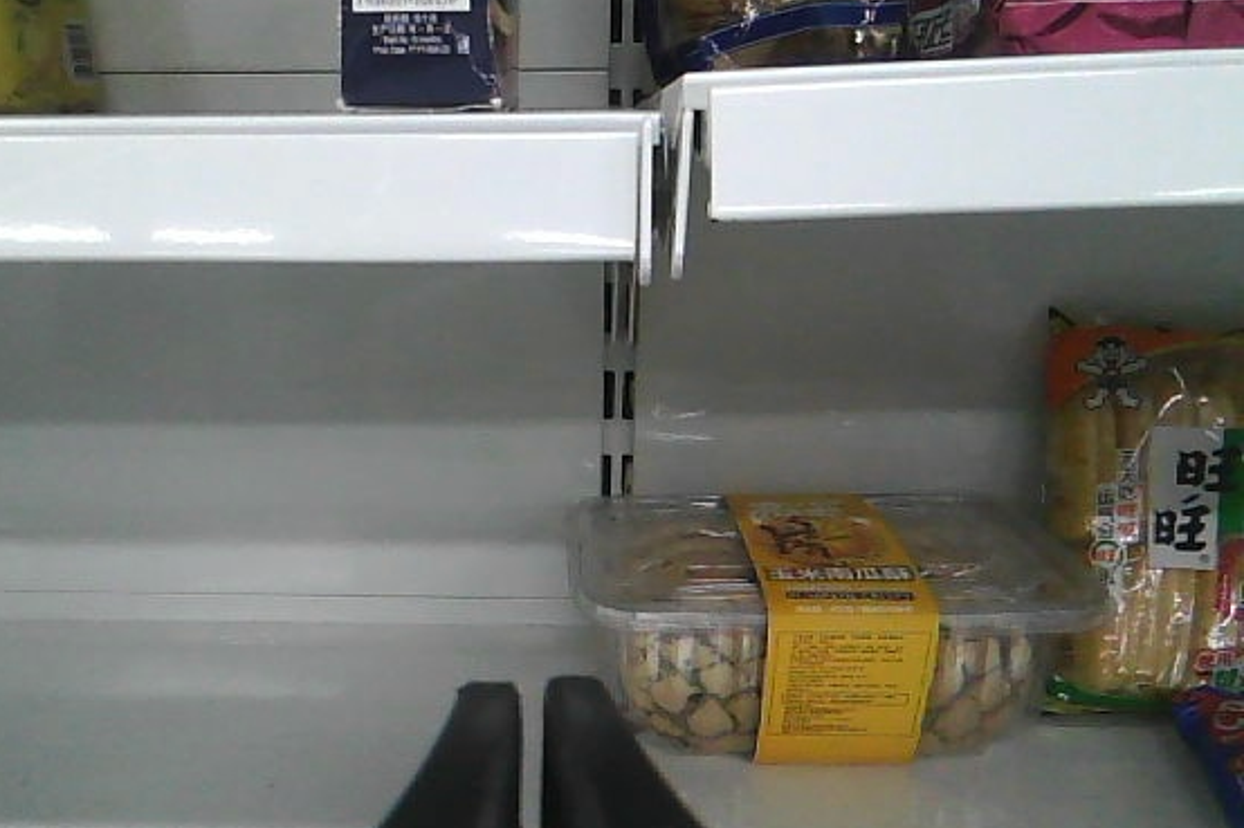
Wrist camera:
Prompt: To get to the yellow label, must the snack bag at x=1141, y=521 move right or left in the picture?
Response: Left.

Prompt: Is the yellow label too wide to fit between the fingers when they open to 0.09 meters? True or false?
Response: False.

